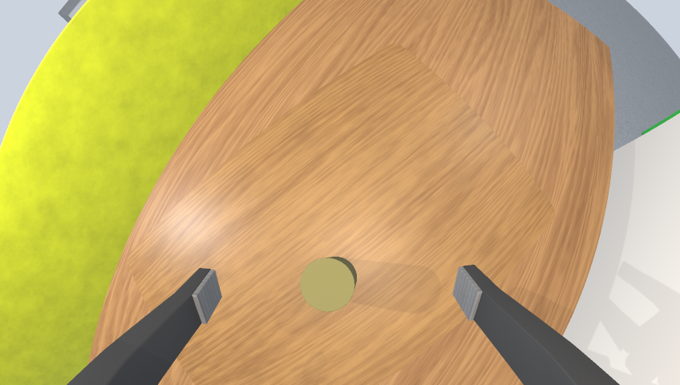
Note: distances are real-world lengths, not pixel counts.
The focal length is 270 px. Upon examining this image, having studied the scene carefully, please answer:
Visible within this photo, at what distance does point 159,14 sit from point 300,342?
576mm

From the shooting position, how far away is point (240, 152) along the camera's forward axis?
269 millimetres

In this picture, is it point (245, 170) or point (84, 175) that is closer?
point (245, 170)

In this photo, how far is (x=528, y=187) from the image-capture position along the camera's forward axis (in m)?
0.232

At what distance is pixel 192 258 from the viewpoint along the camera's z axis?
0.247 m

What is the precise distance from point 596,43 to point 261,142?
60.0cm

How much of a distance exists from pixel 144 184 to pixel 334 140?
549 mm

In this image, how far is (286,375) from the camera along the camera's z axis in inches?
8.39

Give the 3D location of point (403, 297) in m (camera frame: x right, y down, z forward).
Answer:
(0.057, 0.094, 0.222)

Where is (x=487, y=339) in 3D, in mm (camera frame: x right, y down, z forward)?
(143, 143, 204)

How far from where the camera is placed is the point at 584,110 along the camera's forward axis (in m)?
0.245

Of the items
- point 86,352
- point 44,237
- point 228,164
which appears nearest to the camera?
point 228,164

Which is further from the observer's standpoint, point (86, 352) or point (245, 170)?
point (86, 352)

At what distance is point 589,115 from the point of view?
0.795ft

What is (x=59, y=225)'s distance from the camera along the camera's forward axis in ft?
1.071

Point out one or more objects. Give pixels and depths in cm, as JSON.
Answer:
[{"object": "cylinder", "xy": [328, 283], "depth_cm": 17.7}]

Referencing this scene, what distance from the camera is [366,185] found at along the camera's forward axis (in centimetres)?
24.8

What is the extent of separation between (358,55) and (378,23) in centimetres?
6.6
